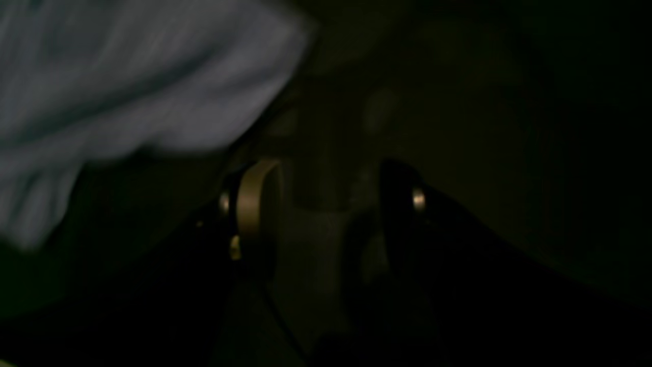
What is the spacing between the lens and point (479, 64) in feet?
0.415

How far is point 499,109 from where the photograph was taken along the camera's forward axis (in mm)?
129

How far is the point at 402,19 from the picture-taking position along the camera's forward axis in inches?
5.01

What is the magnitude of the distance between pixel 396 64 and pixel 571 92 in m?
0.078

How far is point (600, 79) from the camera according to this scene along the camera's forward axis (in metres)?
0.119

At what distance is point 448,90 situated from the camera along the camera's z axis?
131mm

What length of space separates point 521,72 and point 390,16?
0.210 ft

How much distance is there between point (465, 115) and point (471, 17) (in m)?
0.043

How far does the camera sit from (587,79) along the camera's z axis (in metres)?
0.120

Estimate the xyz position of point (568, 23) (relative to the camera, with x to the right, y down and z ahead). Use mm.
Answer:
(103, -68, 117)

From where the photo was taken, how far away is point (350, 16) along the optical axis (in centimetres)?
13.0

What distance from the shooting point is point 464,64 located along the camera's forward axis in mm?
128

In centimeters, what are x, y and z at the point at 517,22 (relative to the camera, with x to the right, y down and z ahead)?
(8.3, -7.0, 12.0)

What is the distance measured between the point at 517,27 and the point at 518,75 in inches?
0.79
